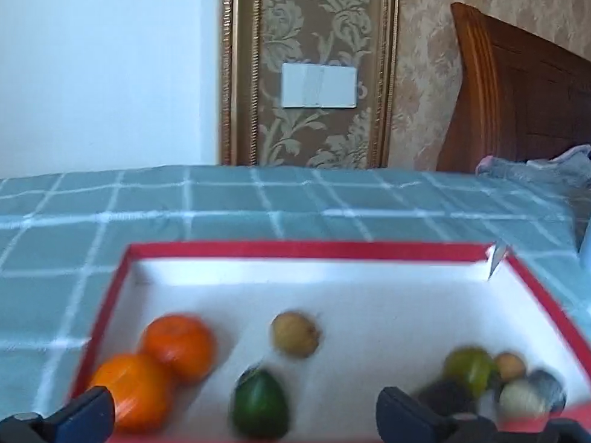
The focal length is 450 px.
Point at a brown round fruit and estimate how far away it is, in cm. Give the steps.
Location: (296, 332)
Opposite edges: (270, 327), (319, 342)
Apparent span = √((319 − 270)² + (342 − 327)²) = 51 px
True span ≈ 3.2 cm
Distance from the camera = focal length × true span ÷ apparent span = 450 × 3.2 ÷ 51 = 28.2 cm
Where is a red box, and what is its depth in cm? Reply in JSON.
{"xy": [307, 249], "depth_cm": 34.6}
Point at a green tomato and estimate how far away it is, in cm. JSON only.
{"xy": [468, 368], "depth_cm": 23.5}
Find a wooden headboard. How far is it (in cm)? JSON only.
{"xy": [517, 86], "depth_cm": 98.4}
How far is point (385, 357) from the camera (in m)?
0.280
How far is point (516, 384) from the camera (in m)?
0.216
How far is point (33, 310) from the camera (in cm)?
31.8
